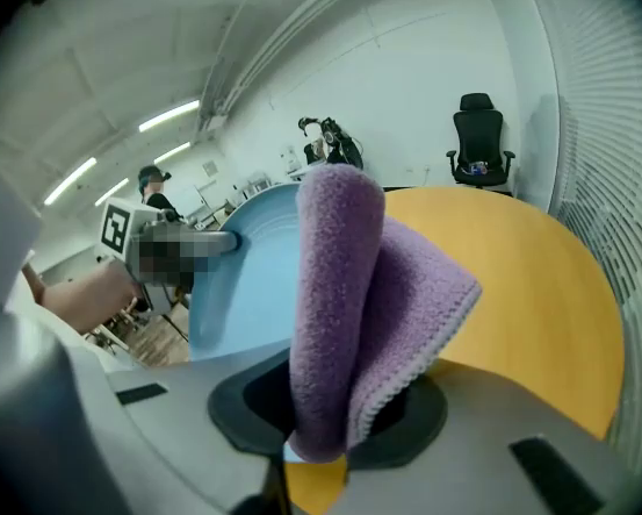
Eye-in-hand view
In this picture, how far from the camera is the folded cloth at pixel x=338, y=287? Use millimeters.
69

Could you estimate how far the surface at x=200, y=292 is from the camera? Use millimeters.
228

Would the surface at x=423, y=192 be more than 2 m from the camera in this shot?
no

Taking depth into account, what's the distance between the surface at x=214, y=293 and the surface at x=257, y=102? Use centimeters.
477

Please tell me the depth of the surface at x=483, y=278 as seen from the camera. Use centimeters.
27

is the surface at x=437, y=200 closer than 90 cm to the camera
yes

